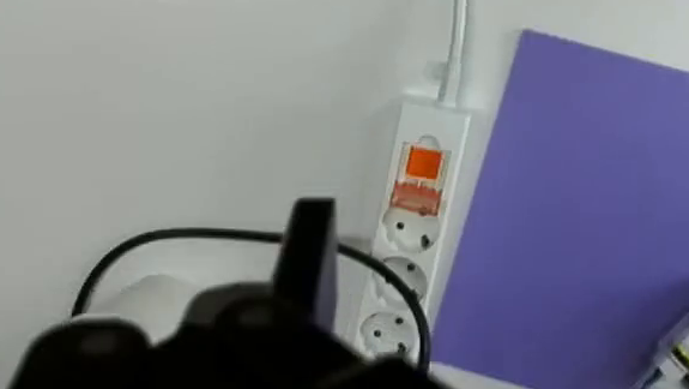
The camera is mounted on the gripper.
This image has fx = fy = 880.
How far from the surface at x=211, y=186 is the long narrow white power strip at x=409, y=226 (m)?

0.149 metres

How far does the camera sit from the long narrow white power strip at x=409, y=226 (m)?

0.611 metres

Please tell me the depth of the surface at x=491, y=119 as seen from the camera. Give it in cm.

60.8 centimetres

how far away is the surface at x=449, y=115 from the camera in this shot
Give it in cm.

57.5 centimetres

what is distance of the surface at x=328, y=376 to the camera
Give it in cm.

10.0 centimetres

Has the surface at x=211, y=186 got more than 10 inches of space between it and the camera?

yes

